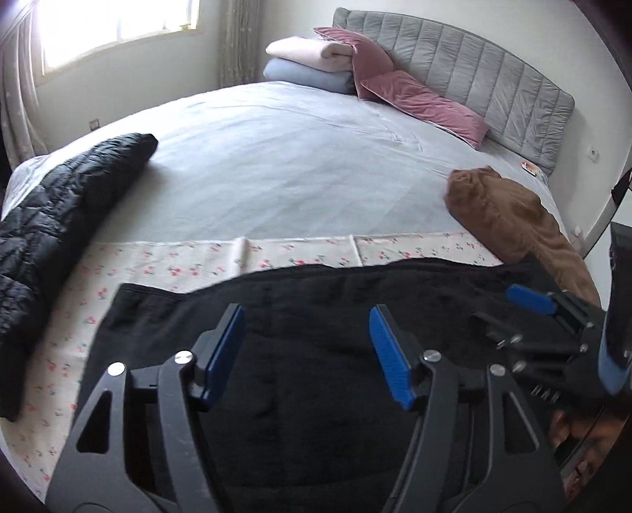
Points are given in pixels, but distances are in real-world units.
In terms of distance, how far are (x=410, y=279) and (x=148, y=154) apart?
0.483 metres

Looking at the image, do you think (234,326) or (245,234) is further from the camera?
(245,234)

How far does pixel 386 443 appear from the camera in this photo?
128 mm

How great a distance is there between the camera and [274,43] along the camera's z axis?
1.086 m

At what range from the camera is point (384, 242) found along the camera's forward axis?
308mm

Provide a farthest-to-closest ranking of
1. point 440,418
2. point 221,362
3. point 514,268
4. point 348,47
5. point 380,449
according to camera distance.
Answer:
point 348,47
point 514,268
point 380,449
point 221,362
point 440,418

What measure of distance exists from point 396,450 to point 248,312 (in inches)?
6.55

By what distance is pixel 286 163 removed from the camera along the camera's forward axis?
17.23 inches

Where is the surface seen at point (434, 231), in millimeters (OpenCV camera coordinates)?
(195, -31, 339)

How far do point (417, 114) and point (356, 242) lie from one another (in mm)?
974

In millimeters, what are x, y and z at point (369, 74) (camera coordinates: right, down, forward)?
(316, -910, 984)

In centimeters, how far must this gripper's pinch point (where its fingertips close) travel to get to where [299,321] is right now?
7.4

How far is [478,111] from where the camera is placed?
0.932m

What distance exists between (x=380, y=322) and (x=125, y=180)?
426mm

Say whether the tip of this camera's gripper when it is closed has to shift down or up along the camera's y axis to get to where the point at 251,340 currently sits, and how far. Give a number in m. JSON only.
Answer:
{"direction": "down", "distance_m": 0.038}

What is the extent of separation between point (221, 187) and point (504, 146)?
1.420 metres

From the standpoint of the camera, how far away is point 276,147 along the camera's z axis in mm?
492

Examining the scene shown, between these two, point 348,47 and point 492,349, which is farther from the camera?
point 348,47

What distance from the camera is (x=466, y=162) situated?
0.614 metres

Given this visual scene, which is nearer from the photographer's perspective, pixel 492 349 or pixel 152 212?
pixel 492 349

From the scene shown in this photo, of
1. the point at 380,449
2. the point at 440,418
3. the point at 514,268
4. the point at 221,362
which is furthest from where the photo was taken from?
the point at 514,268

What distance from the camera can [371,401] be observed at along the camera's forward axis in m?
0.153

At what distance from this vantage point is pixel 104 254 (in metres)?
0.243

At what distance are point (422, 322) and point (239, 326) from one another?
0.583 feet

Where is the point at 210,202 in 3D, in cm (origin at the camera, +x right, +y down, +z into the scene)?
(-14.3, -7.2, 33.6)

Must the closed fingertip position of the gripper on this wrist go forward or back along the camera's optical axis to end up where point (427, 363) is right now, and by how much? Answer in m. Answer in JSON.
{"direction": "back", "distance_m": 0.061}

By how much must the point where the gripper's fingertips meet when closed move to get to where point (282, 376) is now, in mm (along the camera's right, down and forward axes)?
(-19, 60, 35)
